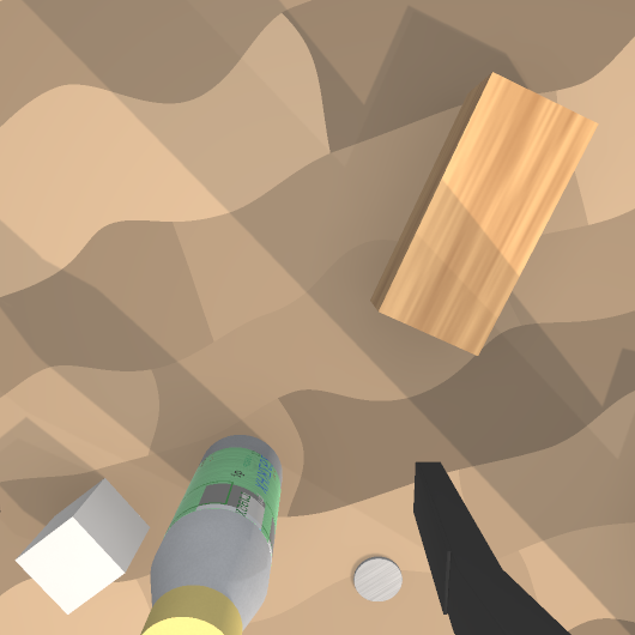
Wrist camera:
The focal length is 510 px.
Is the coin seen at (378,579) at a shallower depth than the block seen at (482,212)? nope
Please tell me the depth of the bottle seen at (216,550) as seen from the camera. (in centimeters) 17.0 cm
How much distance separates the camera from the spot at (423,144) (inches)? 9.1 in
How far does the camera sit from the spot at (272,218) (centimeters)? 23.6 cm
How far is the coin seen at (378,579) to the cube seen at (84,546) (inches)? 5.8 in
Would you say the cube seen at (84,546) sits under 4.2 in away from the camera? nope
